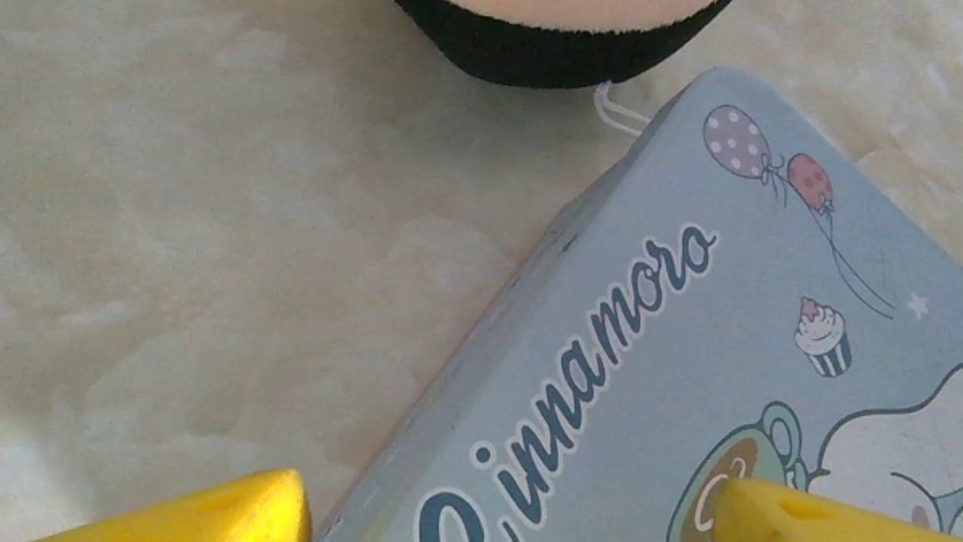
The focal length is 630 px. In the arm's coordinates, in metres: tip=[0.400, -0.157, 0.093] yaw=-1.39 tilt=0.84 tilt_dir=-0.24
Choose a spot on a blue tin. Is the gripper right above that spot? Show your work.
Blue tin: pixel (678, 368)
Going straight down, the gripper lands at: (502, 503)
Gap right in the image ≈ 0.034 m
Gap up in the image ≈ 0.022 m
Image right, in the arm's axes = (cos(yaw), sin(yaw)) = (cos(-1.39), sin(-1.39)) = (0.180, -0.984)
Image up, in the arm's axes = (-sin(yaw), cos(yaw)) = (0.984, 0.180)
Move = gap right · image right + gap up · image up = 0.034 · (0.180, -0.984) + 0.022 · (0.984, 0.180) = (0.028, -0.029) m
Target = tip + move = (0.400, -0.157) + (0.028, -0.029) = (0.428, -0.186) m
Distance to move = √(0.028² + (-0.029)²) = 0.040 m
Lined up (within 0.02 m)? 0.040 ≥ 0.02, so no
